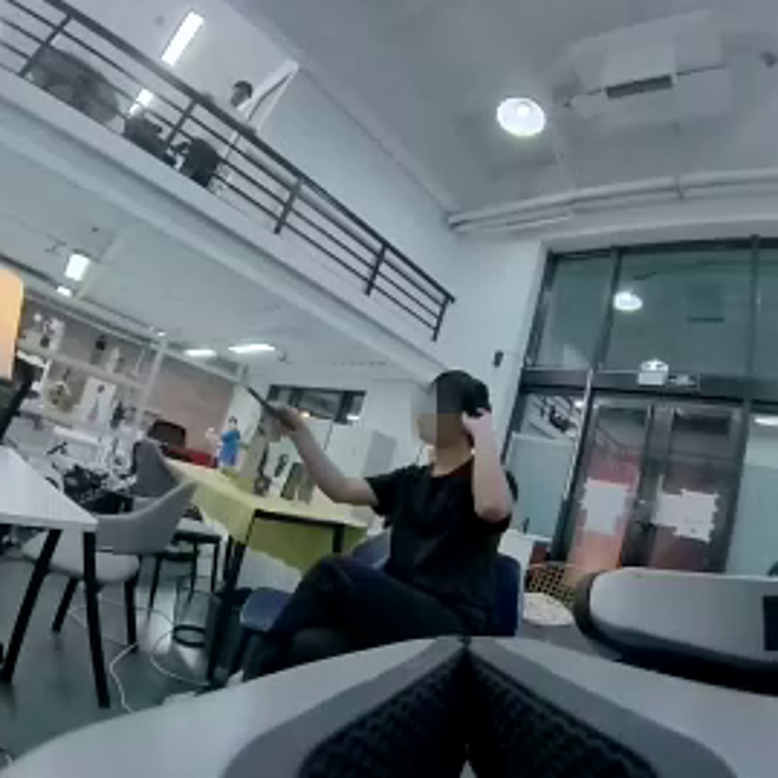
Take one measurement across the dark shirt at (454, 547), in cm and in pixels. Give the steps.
True size ~ 34.2 cm
Edge pixels: (387, 560), (498, 540)
Size in the image = sqrt((498 - 387)**2 + (560 - 540)**2) = 113 px
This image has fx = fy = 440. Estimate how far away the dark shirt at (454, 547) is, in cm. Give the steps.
Depth = focal length * true size / size in the image = 440 * 34.2 / 113 = 133.2 cm
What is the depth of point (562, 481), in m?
4.652
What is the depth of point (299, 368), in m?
6.122
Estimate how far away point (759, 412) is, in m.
3.753
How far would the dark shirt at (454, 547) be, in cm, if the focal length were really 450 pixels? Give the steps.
Depth = focal length * true size / size in the image = 450 * 34.2 / 113 = 136.2 cm
